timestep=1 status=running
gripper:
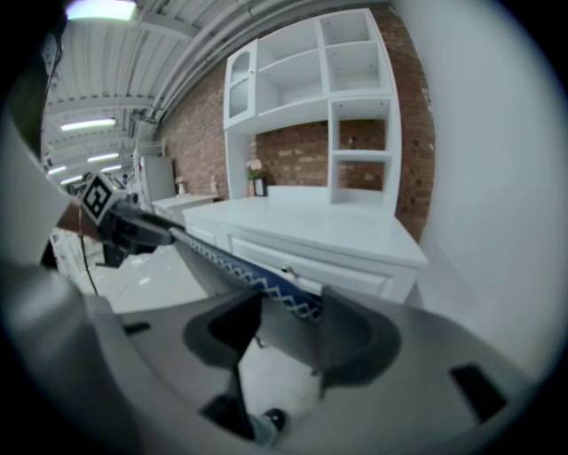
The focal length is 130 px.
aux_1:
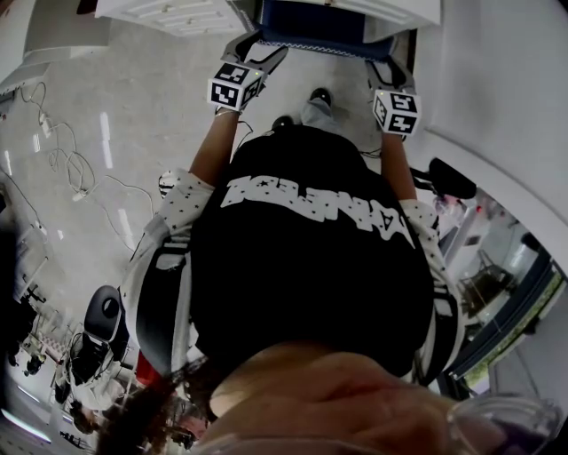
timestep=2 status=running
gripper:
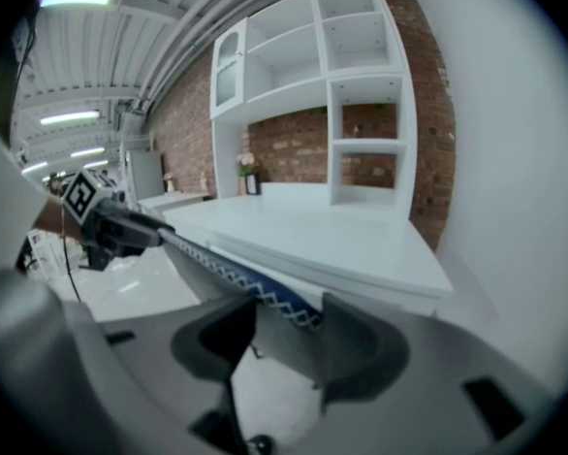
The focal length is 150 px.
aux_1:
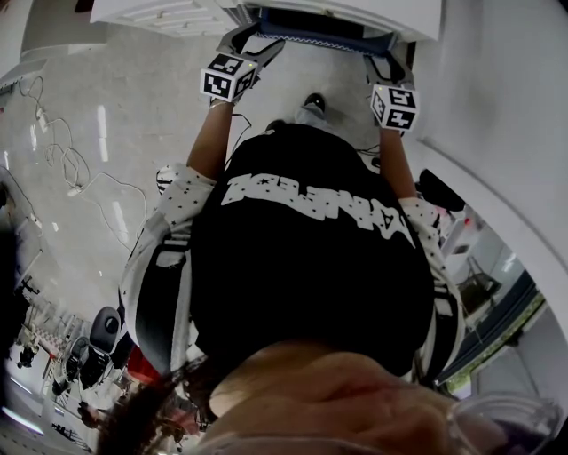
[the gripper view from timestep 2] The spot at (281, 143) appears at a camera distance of 863 mm.
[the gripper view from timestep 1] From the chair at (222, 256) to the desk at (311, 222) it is 322 mm.
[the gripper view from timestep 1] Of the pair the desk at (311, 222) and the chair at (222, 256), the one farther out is the desk.
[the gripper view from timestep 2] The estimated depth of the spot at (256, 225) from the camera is 391 mm.
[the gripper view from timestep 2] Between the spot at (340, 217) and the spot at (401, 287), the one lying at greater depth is the spot at (340, 217).
